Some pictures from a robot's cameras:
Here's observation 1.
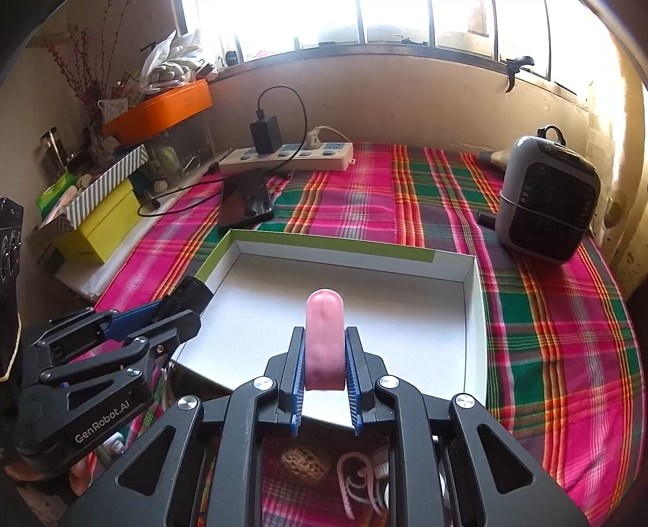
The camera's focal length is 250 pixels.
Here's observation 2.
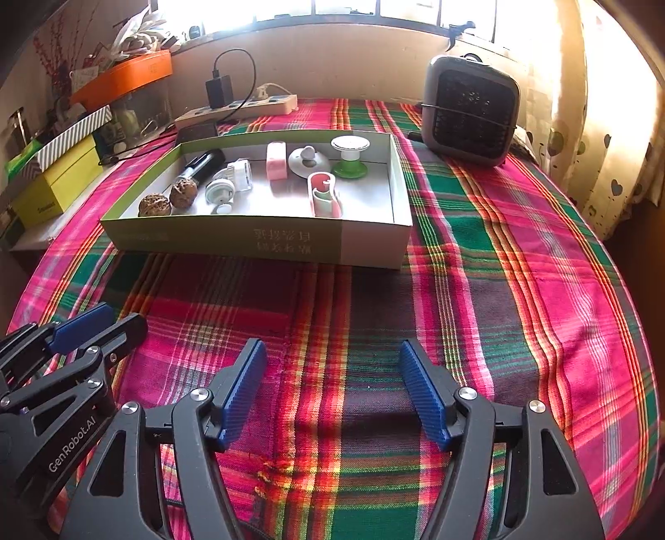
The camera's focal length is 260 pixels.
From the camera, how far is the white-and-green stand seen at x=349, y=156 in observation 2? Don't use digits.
Two hundred eight millimetres.
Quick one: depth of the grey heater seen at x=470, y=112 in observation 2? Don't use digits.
Two hundred fourteen millimetres.
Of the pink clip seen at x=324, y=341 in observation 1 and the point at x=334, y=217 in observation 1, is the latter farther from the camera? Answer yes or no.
Yes.
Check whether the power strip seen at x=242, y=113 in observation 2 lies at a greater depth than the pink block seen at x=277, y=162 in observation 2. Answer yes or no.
Yes.
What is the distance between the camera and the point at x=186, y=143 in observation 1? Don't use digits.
Four hundred fifty-eight millimetres.
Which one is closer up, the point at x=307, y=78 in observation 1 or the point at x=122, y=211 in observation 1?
The point at x=122, y=211 in observation 1.
